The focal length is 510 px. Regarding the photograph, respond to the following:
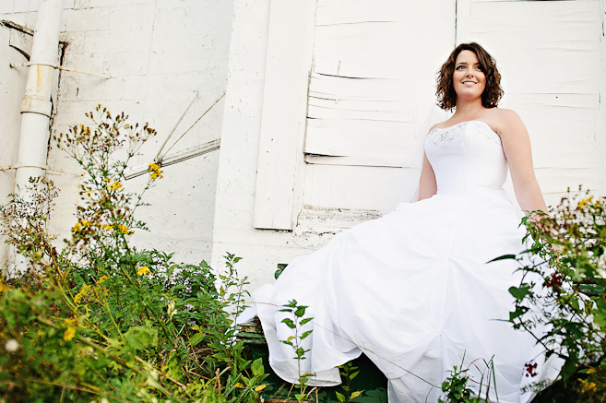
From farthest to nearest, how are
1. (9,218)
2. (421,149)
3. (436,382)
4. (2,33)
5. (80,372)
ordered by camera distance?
(2,33) > (421,149) > (9,218) > (436,382) > (80,372)

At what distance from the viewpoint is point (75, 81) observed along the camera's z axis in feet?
15.5

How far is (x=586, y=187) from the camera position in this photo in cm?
303

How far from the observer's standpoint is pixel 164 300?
2.31 meters

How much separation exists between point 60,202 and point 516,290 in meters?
4.23

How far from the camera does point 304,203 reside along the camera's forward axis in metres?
3.36

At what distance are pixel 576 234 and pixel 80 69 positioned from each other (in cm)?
454

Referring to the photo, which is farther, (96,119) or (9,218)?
(96,119)

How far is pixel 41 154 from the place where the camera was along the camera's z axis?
14.5ft

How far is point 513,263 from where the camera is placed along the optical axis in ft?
6.77

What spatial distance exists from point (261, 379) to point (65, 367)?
99 centimetres

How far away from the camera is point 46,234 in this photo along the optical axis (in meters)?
2.51

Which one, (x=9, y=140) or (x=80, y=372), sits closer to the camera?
(x=80, y=372)

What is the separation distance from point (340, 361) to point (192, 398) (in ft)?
2.06

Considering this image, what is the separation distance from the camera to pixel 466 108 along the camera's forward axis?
9.81ft

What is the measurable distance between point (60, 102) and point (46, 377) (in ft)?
13.5

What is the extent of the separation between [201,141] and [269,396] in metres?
2.69

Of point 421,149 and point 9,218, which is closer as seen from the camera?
point 9,218

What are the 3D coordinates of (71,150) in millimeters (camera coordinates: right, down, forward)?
(-2020, -447, 4498)

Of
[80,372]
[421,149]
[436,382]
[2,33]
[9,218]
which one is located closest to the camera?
[80,372]

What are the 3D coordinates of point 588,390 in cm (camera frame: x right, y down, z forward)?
(81, 54, 146)

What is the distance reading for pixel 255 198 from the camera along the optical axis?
3.26 m

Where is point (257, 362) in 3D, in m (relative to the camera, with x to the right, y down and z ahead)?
(-0.18, 0.64, 2.06)
